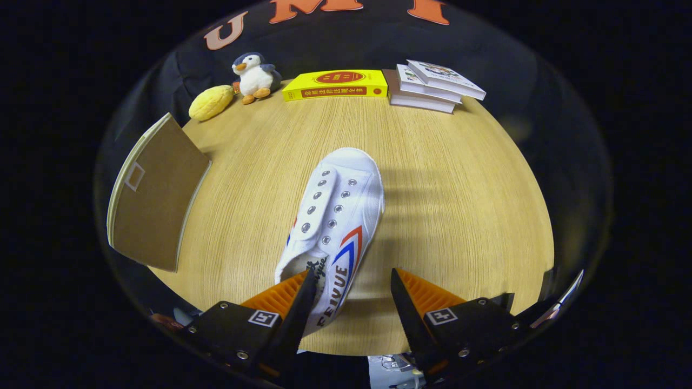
Guess how far the white shoe near [334, 216] is from the lens.
16.1 cm
In this photo, does pixel [272, 221] lie less than 10 cm from the point the shot was taken from?
No
depth check: pixel [417, 163] vs pixel [230, 115], which is farther
Pixel [230, 115]
What is the distance between the camera and pixel [426, 221]?
20.5 cm
Give the depth of pixel [472, 89] relative to the camera.
22.6 cm
is pixel [360, 266] behind pixel [229, 160] depth-wise
No
Tell me the distance between the white shoe near [334, 216] and pixel [417, 163].
16.4 cm
